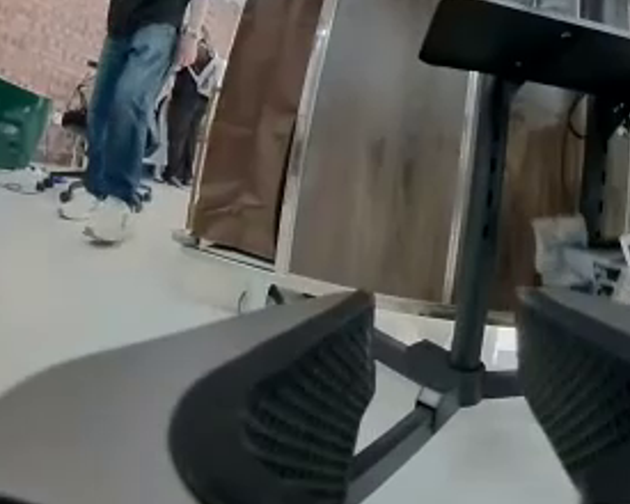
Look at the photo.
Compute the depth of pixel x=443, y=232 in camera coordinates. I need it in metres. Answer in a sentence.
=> The depth of pixel x=443, y=232 is 0.76m.
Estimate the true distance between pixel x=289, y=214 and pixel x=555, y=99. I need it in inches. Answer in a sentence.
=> From pixel x=289, y=214 to pixel x=555, y=99 it is 27in.
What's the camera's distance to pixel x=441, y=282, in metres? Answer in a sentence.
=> Pixel x=441, y=282 has a depth from the camera of 0.79m.
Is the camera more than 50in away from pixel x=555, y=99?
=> no
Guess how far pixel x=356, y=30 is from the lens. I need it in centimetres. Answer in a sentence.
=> The range from the camera to pixel x=356, y=30 is 77cm.
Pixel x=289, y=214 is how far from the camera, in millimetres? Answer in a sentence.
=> Measured from the camera, pixel x=289, y=214 is 909mm away.
